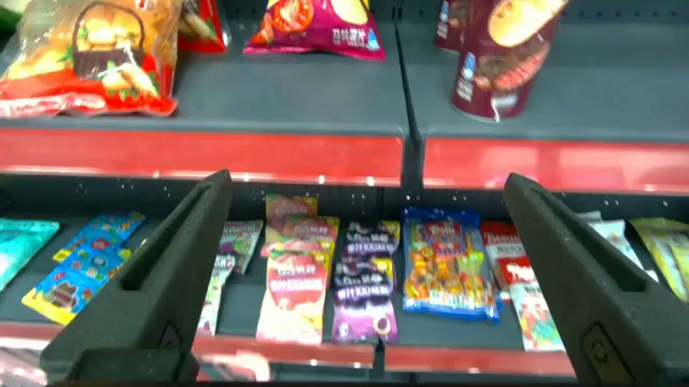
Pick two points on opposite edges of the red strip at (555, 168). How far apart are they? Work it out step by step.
Actual size: about 3.7 cm
Opposite edges: (555, 189), (556, 142)
Size in pixels = sqrt((556 - 555)^2 + (189 - 142)^2) = 47 px
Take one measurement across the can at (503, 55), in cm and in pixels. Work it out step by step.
Actual size: about 6.3 cm
Opposite edges: (460, 46), (542, 63)
Size in pixels = sqrt((542 - 460)^2 + (63 - 46)^2) = 84 px
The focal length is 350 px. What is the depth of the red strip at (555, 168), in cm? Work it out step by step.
Depth = focal length * actual size / size in pixels = 350 * 3.7 / 47 = 27.6 cm
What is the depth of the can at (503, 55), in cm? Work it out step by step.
Depth = focal length * actual size / size in pixels = 350 * 6.3 / 84 = 26.2 cm
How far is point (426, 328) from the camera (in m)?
0.585
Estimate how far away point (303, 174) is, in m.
0.287
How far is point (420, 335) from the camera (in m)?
0.577
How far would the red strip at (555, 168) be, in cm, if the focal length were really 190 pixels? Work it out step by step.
Depth = focal length * actual size / size in pixels = 190 * 3.7 / 47 = 15.0 cm
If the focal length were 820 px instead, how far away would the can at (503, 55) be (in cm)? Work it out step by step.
Depth = focal length * actual size / size in pixels = 820 * 6.3 / 84 = 61.5 cm
